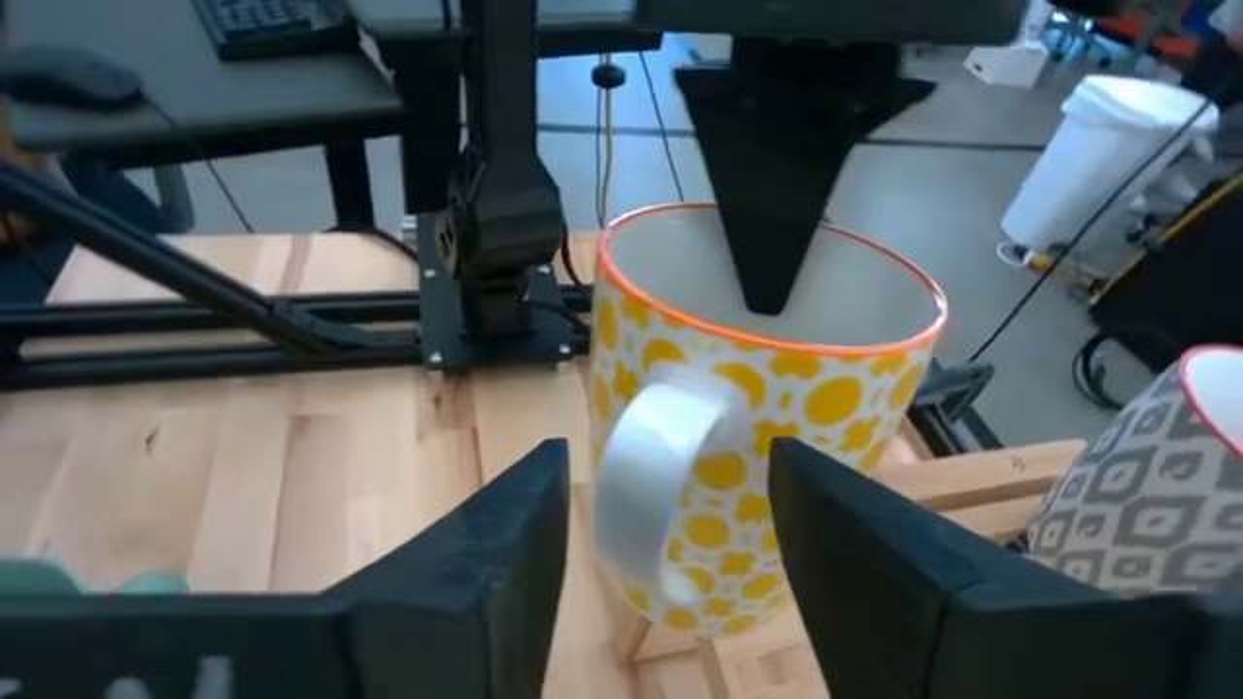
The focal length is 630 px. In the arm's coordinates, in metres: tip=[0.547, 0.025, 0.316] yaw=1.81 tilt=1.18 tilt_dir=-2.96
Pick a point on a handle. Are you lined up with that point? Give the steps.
Handle: pixel (671, 418)
Where the gripper would land if lowered vertically: (661, 506)
Offset right in the image ≈ 0.002 m
Offset up in the image ≈ 0.015 m
Image right, in the arm's axes = (cos(yaw), sin(yaw)) = (cos(1.81), sin(1.81)) = (-0.237, 0.972)
Image up, in the arm's axes = (-sin(yaw), cos(yaw)) = (-0.972, -0.237)
Move = offset right * image right + offset up * image up = 0.002 * (-0.237, 0.972) + 0.015 * (-0.972, -0.237) = (-0.015, -0.002) m
New position = tip + move = (0.547, 0.025) + (-0.015, -0.002) = (0.532, 0.023) m
Distance to move = sqrt((-0.015)^2 + (-0.002)^2) = 0.015 m
Lined up (within 0.02 m)? 0.015 < 0.02, so yes
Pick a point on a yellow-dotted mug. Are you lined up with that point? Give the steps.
Yellow-dotted mug: pixel (719, 377)
Where the gripper would land if lowered vertically: (661, 506)
Offset right in the image ≈ 0.011 m
Offset up in the image ≈ 0.025 m
Image right, in the arm's axes = (cos(yaw), sin(yaw)) = (cos(1.81), sin(1.81)) = (-0.237, 0.972)
Image up, in the arm's axes = (-sin(yaw), cos(yaw)) = (-0.972, -0.237)
Move = offset right * image right + offset up * image up = 0.011 * (-0.237, 0.972) + 0.025 * (-0.972, -0.237) = (-0.027, 0.005) m
New position = tip + move = (0.547, 0.025) + (-0.027, 0.005) = (0.520, 0.030) m
Distance to move = sqrt((-0.027)^2 + 0.005^2) = 0.027 m
Lined up (within 0.02 m)? 0.027 >= 0.02, so no
